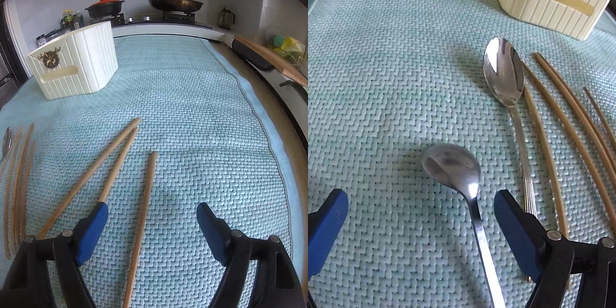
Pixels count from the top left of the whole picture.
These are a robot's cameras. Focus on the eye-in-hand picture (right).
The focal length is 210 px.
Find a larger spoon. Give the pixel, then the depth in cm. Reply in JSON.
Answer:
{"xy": [507, 87], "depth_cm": 17.0}

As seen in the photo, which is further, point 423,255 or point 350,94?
point 350,94

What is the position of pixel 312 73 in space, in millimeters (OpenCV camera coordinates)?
(-134, -73, 145)

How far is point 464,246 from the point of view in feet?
0.410

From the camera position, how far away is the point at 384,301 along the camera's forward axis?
3.93 inches

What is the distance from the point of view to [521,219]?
92mm

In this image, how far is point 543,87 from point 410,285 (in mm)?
196

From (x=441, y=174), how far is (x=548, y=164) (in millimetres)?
87

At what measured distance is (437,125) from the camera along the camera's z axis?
153 mm

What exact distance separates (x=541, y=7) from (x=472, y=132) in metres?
0.213

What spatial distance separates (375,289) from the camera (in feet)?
0.333

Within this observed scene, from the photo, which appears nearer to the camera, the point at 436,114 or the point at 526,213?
the point at 526,213

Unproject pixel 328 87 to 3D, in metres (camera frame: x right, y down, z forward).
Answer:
(-0.110, -0.056, 0.144)

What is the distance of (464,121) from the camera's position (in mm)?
159

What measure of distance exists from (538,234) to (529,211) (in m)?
0.062

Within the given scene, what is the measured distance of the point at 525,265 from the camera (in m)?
0.079

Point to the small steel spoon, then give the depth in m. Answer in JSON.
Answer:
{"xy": [466, 192], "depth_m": 0.128}

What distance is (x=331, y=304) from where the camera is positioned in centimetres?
8.9

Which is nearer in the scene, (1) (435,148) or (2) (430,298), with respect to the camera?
(2) (430,298)
